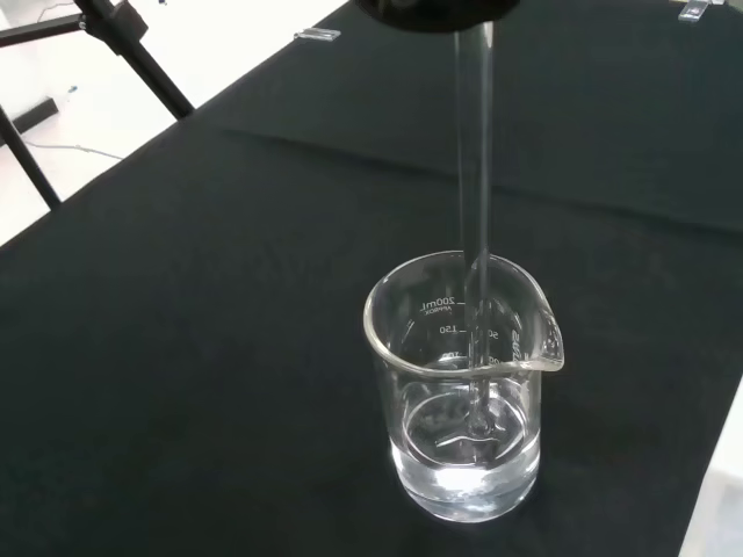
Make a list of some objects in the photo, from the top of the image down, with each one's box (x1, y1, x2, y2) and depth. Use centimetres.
black tripod: [0, 0, 194, 209]; 58.4 cm
clear glass beaker: [363, 252, 563, 522]; 29.4 cm

